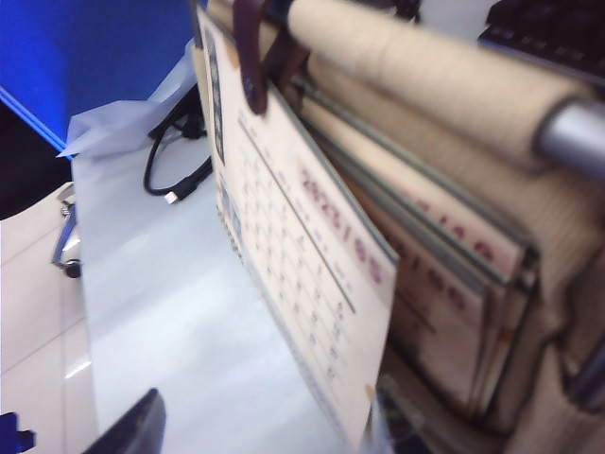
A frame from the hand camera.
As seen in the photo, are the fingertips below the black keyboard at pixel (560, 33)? yes
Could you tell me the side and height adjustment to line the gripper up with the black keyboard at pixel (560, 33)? right 14.1 centimetres / up 4.9 centimetres
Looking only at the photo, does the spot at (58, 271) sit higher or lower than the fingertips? higher
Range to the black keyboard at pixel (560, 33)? 23.2 centimetres
